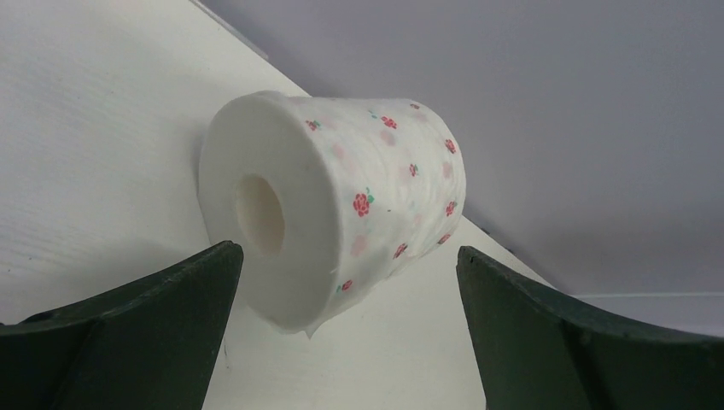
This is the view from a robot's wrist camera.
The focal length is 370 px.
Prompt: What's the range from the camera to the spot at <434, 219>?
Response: About 202 mm from the camera.

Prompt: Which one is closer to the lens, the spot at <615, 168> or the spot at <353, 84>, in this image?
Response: Closer: the spot at <353, 84>

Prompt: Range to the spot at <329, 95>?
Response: 288 mm, roughly.

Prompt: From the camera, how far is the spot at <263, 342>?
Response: It's about 225 mm away.

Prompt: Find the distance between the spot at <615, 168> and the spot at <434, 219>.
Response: Straight line: 218 mm.

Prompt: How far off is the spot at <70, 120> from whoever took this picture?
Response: I'd say 170 mm.

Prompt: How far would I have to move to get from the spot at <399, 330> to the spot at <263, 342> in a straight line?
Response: I'd say 136 mm.

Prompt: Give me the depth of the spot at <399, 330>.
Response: It's 321 mm away.

